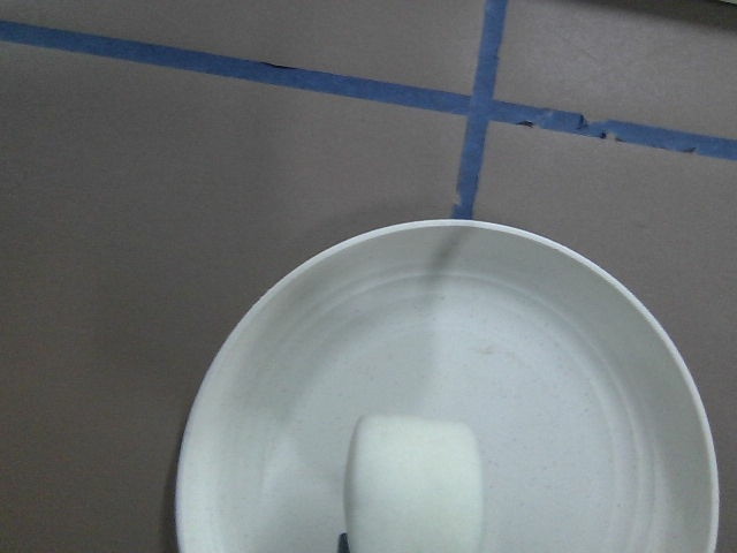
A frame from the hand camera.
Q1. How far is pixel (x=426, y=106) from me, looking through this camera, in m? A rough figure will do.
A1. 0.25 m

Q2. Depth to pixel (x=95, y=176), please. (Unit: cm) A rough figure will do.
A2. 24 cm

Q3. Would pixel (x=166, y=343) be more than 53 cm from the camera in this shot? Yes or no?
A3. no

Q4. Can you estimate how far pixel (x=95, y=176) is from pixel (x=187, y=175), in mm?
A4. 42 mm

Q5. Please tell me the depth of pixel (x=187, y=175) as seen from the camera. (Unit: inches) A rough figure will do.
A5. 10 in

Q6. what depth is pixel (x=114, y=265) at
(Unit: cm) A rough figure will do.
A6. 24 cm

